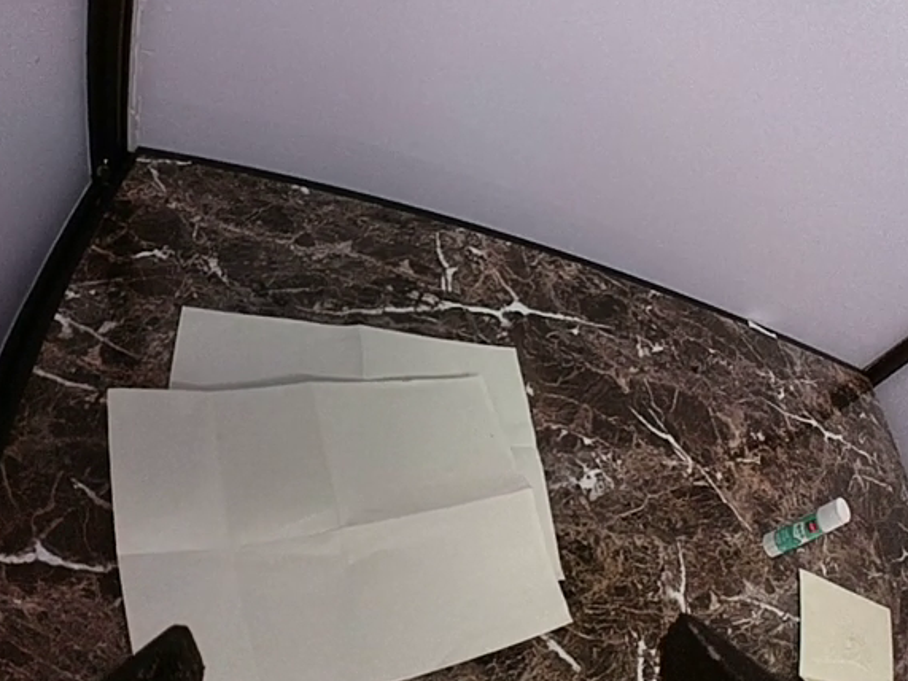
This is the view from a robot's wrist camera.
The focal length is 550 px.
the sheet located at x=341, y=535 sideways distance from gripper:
Left: 5 cm
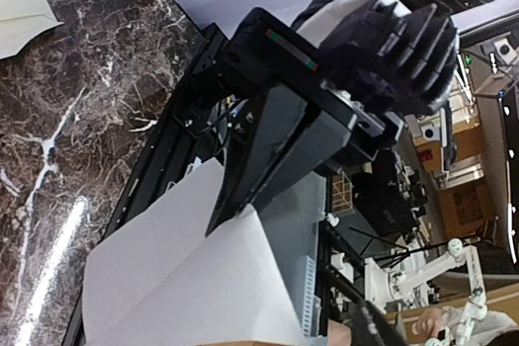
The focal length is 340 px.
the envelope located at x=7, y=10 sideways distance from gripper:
Left: 32 cm
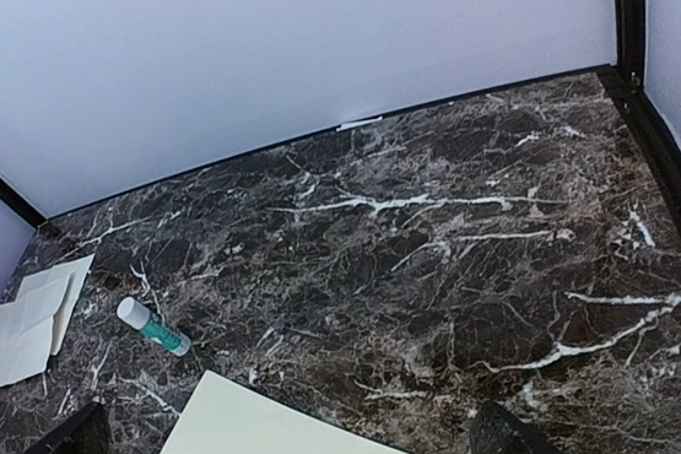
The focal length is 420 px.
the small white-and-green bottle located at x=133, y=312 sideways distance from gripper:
Left: 15 cm
